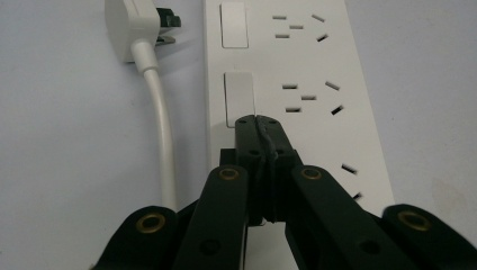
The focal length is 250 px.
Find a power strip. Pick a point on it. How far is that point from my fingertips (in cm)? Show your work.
Where the fingertips would meet: at (259, 151), depth ≈ 11.4 cm
Power strip: at (285, 73), depth ≈ 12.8 cm
Ahead = object depth - fingertip depth = 12.8 - 11.4 = 1.4 cm
Right of the fingertips ≈ 1.5 cm
Down from the fingertips ≈ -4.0 cm
Straight-line distance = sqrt(ahead^2 + right^2 + down^2) = sqrt(1.4^2 + 1.5^2 + (-4.0)^2) = 4.5 cm
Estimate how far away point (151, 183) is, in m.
0.127
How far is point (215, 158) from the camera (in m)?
0.104
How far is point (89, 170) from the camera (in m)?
0.126
